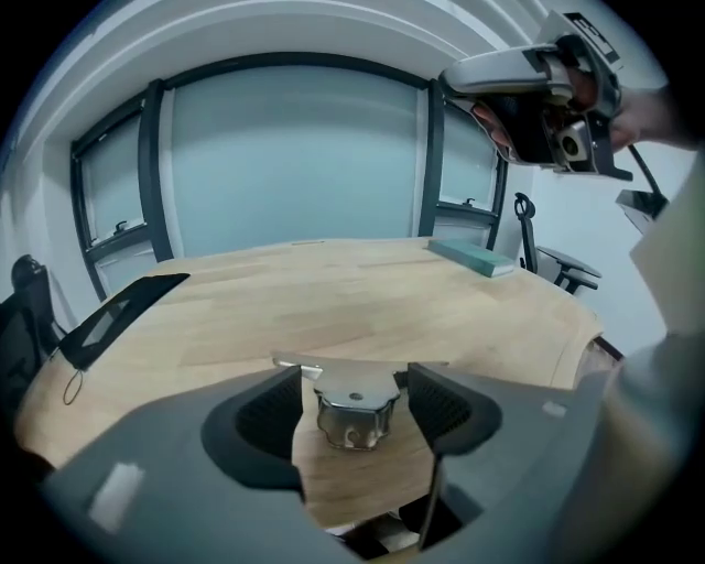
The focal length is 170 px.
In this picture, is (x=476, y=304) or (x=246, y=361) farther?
(x=476, y=304)

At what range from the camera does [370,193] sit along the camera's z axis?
91.9 centimetres

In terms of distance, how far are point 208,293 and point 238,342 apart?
17.7 centimetres

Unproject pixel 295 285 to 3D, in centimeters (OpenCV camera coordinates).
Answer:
(-10.7, 0.5, 29.0)

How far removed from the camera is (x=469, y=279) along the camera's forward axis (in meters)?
0.337

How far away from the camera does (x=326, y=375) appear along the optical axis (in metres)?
0.105

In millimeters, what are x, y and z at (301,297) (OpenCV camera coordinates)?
(-85, 24, 255)

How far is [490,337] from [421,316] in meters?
0.098

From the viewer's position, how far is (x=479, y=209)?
1.112 meters

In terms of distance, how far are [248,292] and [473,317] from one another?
370 mm

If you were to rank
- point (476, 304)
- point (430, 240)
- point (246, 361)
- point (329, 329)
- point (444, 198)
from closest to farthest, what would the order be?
point (246, 361) → point (329, 329) → point (476, 304) → point (430, 240) → point (444, 198)

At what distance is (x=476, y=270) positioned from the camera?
382 millimetres

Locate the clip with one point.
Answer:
[355,404]

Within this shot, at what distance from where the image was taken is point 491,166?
40.42 inches

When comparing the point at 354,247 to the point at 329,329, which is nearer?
the point at 329,329

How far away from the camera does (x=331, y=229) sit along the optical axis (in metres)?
0.959

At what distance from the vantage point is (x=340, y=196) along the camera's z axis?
0.884 meters

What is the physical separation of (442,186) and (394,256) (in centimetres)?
96.0
